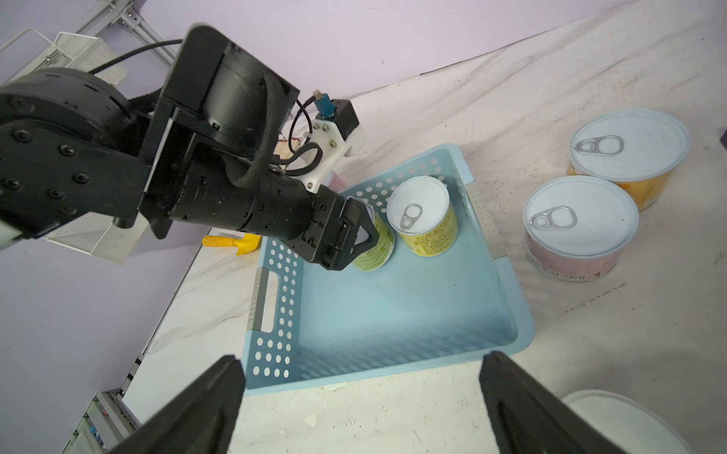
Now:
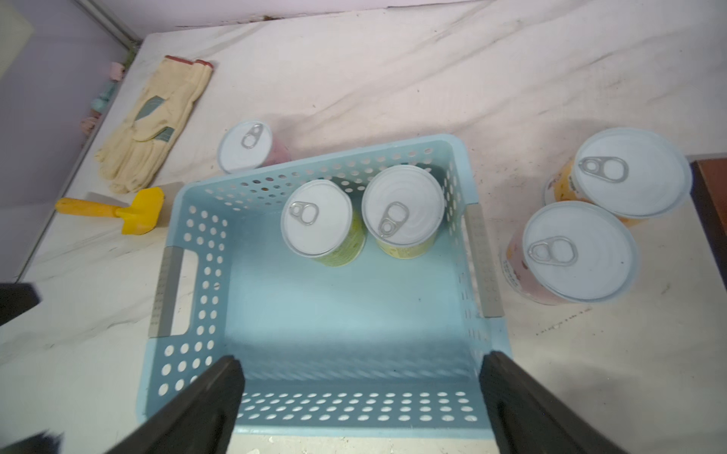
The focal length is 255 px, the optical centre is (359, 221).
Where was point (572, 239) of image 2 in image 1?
[571, 206]
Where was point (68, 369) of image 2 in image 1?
[196, 351]
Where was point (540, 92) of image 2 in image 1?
[554, 104]
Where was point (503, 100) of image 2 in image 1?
[519, 117]
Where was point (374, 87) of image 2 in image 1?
[410, 130]
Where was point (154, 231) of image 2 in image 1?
[255, 252]
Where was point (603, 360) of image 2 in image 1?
[647, 334]
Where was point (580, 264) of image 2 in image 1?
[579, 226]
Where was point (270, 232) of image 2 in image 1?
hidden
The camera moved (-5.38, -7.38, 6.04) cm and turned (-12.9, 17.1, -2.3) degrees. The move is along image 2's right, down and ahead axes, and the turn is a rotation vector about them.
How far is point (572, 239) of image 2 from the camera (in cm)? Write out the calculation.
Match in image 1: (571, 206)
Lens distortion: small
With the camera's turn undone = (571, 206) rotated by (12.9, -17.1, 2.3) degrees = (471, 160)
Parallax in x = 471 - 572 = -101 px
Pixels from centre = 471 - 359 = 112 px
Depth = (focal length * move right - pixels from centre * move ahead) / parallax = (255 * (-5.38) - 112 * 6.04) / (-101) = (-1371.9 - 676.48) / (-101) = -2048.38 / (-101) = 20.3 cm
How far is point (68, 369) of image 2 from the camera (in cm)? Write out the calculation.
Match in image 1: (196, 351)
Lens distortion: small, but non-square pixels can throw off triangulation
Estimated depth ~ 34.1 cm
